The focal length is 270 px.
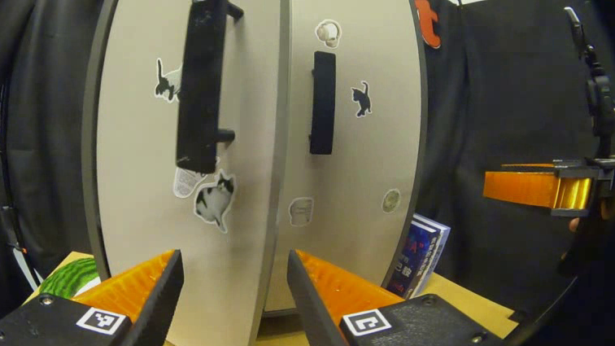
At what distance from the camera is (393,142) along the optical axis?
1.177 feet

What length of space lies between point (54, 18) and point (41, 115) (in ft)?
1.135

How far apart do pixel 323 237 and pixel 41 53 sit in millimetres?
864

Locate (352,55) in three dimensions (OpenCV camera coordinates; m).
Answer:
(0.066, -0.165, 0.301)

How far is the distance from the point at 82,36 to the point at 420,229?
105.6 centimetres

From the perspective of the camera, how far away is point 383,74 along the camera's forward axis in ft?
1.071

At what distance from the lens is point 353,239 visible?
388 millimetres

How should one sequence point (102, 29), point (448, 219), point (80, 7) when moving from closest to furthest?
1. point (102, 29)
2. point (80, 7)
3. point (448, 219)

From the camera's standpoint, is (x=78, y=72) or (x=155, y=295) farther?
(x=78, y=72)

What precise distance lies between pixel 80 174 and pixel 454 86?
131.0cm

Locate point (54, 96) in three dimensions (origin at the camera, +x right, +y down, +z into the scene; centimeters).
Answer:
(-67.0, -22.0, 42.0)

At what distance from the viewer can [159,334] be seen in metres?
0.069

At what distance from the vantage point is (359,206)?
1.225 feet

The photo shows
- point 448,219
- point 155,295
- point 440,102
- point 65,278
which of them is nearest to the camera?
point 155,295

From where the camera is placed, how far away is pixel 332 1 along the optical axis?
0.273 m

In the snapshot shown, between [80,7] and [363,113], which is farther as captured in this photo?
[80,7]

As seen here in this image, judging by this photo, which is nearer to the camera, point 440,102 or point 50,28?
point 50,28

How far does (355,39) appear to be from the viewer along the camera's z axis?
0.297 metres

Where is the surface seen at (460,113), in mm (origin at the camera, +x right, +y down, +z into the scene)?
(620, -227, 872)

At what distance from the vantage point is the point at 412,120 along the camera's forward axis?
0.361m

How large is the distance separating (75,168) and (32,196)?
184 mm

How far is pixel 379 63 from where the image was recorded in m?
0.320

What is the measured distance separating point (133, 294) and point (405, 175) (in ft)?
1.246
